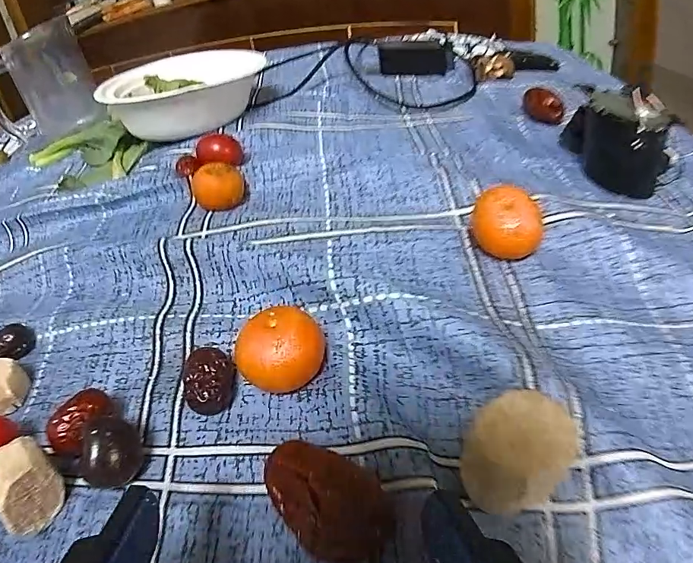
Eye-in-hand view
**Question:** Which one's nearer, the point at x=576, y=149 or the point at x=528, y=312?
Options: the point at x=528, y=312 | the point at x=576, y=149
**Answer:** the point at x=528, y=312

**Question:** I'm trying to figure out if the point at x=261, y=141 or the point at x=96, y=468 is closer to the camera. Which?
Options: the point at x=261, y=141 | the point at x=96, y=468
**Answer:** the point at x=96, y=468

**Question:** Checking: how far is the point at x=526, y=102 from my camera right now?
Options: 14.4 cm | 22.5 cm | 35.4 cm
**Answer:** 35.4 cm

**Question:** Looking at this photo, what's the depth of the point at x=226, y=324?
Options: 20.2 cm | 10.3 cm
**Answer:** 20.2 cm

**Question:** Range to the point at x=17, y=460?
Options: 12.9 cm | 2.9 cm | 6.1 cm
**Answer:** 12.9 cm

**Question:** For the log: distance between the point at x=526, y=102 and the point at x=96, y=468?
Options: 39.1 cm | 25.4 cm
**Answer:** 39.1 cm

